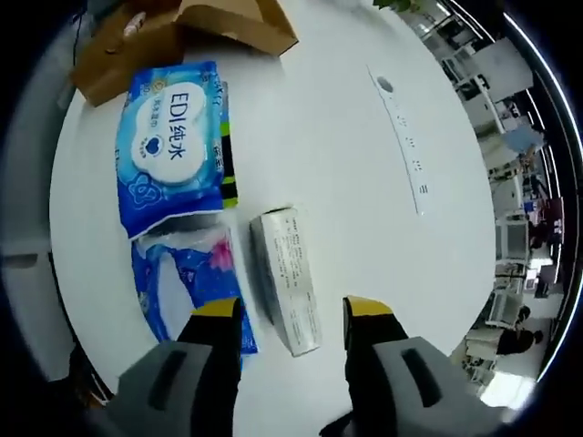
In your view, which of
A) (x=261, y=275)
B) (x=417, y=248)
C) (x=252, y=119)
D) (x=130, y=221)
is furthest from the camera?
(x=417, y=248)

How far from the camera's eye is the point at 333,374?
7.64 inches

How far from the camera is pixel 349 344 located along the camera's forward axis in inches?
2.99

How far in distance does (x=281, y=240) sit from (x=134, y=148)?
15.6 centimetres

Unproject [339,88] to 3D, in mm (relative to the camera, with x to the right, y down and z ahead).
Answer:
(71, -191, 239)

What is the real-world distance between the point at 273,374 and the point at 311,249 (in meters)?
0.17

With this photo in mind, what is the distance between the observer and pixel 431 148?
0.29 m

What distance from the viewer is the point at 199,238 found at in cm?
13.4

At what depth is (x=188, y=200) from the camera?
13.7 cm

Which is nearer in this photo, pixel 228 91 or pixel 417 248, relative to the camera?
pixel 228 91

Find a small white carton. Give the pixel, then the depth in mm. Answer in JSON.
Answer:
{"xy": [286, 278], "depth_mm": 129}

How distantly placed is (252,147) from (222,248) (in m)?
0.11

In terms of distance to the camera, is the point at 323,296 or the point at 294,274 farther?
the point at 323,296

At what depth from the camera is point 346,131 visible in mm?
232

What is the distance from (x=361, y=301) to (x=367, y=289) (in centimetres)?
14.3

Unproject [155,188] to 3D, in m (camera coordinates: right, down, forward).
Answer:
(-0.115, -0.022, 0.131)

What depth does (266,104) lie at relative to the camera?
0.667 ft

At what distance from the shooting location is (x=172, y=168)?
0.14 meters
